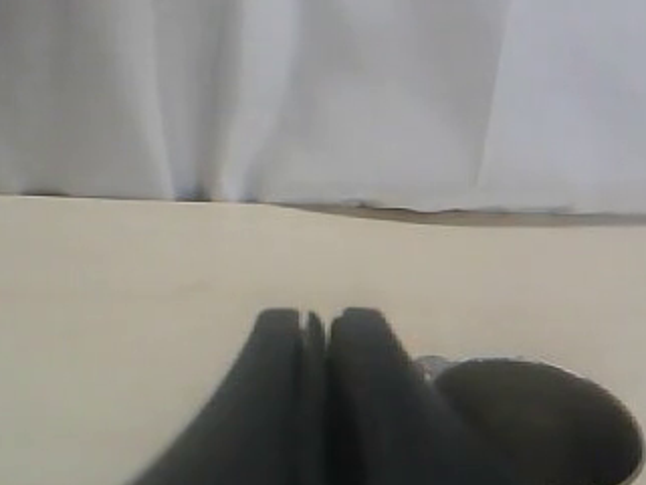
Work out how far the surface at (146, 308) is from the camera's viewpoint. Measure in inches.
23.1
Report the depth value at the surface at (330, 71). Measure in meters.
0.680
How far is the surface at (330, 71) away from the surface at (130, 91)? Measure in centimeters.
14.0
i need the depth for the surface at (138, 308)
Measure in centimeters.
58.6
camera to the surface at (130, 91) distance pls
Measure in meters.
0.688
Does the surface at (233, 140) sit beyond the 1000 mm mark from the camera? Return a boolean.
false
